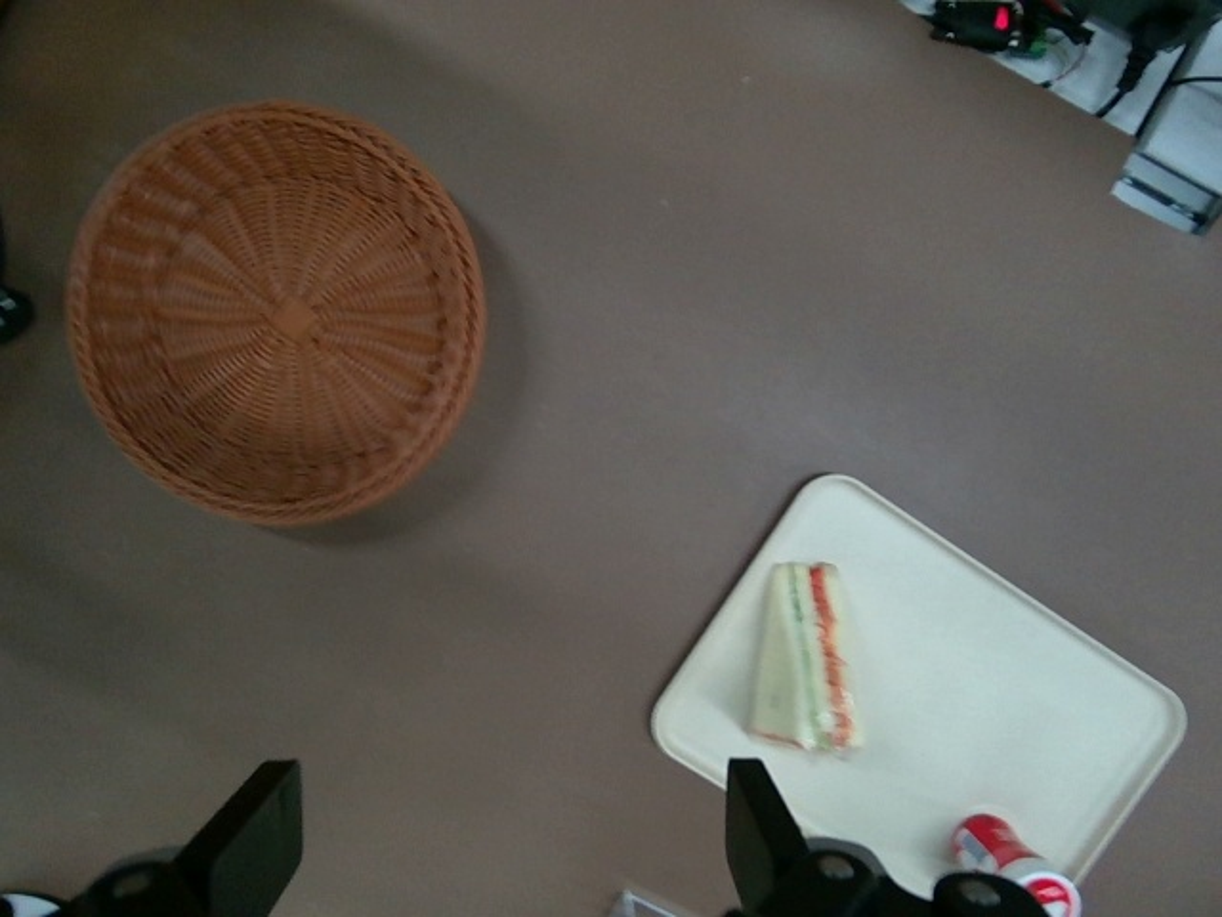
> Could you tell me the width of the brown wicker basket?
It measures about 0.290 m.
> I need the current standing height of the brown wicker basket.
It's 0.057 m tall.
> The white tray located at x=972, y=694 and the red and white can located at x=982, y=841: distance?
They're about 0.112 m apart.
